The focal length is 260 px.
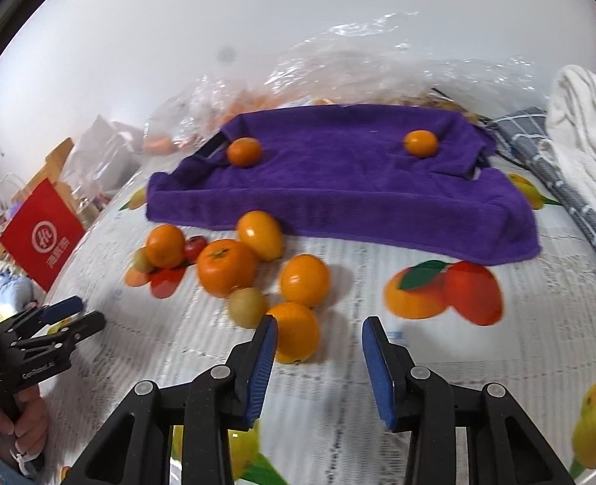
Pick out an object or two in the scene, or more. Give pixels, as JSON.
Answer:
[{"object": "grey checked cloth", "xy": [589, 218]}, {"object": "purple towel", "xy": [340, 188]}]

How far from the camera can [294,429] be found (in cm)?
11.2

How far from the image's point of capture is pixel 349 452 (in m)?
0.098

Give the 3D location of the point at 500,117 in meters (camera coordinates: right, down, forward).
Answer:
(0.267, -0.175, 0.242)

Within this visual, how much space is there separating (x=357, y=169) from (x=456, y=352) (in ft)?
0.627

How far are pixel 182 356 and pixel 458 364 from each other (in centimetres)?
17.6

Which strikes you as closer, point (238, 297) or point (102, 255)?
point (238, 297)

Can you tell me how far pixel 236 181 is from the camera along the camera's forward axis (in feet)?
0.931

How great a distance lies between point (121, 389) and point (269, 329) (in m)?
0.149

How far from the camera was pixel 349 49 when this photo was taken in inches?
12.72

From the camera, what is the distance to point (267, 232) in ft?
0.615

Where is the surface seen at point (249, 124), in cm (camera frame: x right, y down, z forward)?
(-7.5, -18.0, 36.4)

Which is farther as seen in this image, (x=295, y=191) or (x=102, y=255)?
(x=102, y=255)

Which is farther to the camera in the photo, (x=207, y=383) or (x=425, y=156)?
(x=425, y=156)

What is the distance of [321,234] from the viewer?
201 millimetres

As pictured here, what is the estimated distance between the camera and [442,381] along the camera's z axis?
64 millimetres

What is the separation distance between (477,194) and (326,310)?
15.8 cm

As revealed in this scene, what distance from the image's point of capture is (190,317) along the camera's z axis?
0.178 metres
